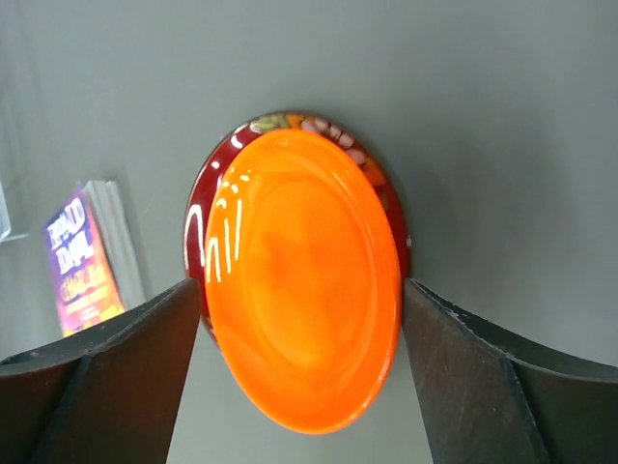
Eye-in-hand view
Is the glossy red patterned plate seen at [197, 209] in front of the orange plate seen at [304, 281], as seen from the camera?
nope
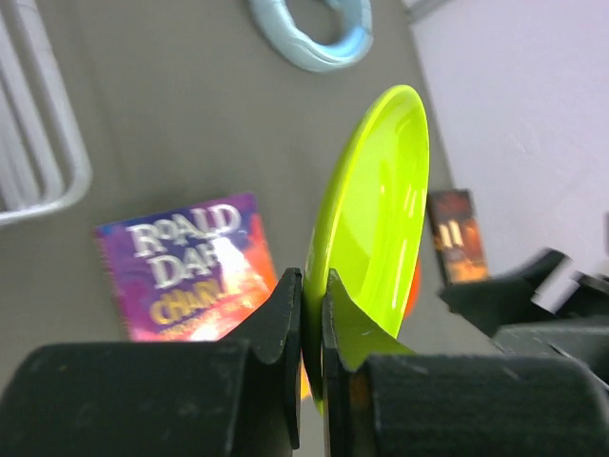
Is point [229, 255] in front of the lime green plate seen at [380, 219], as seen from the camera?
nope
